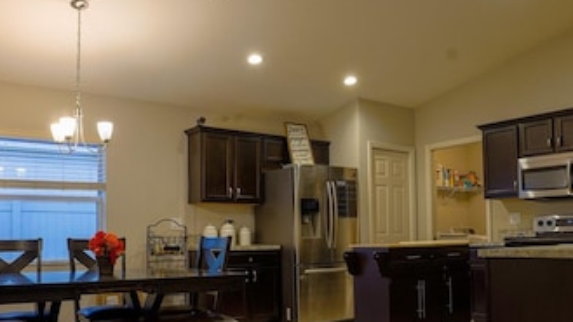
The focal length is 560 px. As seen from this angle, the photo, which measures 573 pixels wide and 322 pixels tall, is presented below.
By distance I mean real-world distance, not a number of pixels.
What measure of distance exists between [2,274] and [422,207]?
4.58m

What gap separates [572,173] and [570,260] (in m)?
2.90

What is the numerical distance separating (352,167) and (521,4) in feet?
7.87

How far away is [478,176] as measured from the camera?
25.2 feet

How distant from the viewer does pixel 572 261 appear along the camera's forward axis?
2454 mm

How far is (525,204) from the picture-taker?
575cm

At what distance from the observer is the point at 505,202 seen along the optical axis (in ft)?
19.4

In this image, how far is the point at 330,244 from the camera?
5992 millimetres

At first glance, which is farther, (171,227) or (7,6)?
(171,227)

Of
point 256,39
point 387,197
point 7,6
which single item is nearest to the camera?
point 7,6

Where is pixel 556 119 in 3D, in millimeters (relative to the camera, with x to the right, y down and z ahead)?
(2560, -390, 5272)

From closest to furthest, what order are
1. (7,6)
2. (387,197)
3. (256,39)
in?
(7,6) → (256,39) → (387,197)

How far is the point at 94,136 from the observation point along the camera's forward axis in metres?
5.61

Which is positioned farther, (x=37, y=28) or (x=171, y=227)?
(x=171, y=227)

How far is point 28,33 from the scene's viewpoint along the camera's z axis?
15.0ft

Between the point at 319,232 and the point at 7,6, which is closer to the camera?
the point at 7,6

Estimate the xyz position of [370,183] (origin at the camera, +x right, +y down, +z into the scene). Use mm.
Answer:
(964, 268, 6407)

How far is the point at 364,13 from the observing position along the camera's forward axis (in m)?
4.89

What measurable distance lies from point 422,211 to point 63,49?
422 cm

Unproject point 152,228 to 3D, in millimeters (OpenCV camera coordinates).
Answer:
(-1367, 708, 5810)

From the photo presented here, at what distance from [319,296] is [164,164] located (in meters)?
2.14

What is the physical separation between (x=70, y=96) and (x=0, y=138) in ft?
2.43

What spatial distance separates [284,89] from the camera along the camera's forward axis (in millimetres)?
6157
